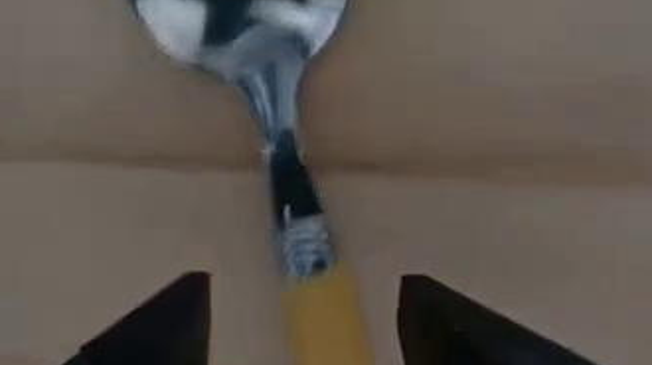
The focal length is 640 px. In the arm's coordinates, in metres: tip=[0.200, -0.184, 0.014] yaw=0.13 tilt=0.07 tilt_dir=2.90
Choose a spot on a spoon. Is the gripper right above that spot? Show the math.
Spoon: at (271, 91)
Going straight down, the gripper lands at: (311, 267)
Gap right in the picture ≈ -0.008 m
Gap up in the picture ≈ 0.033 m
Picture right, in the arm's axes = (cos(yaw), sin(yaw)) = (cos(0.13), sin(0.13)) = (0.992, 0.130)
Picture up, in the arm's axes = (-sin(yaw), cos(yaw)) = (-0.130, 0.992)
Move = gap right × picture right + gap up × picture up = -0.008 × (0.992, 0.130) + 0.033 × (-0.130, 0.992) = (-0.012, 0.032) m
Goal = tip + move = (0.200, -0.184) + (-0.012, 0.032) = (0.188, -0.152) m
Distance to move = √((-0.012)² + 0.032²) = 0.034 m
Lined up (within 0.02 m)? 0.034 ≥ 0.02, so no
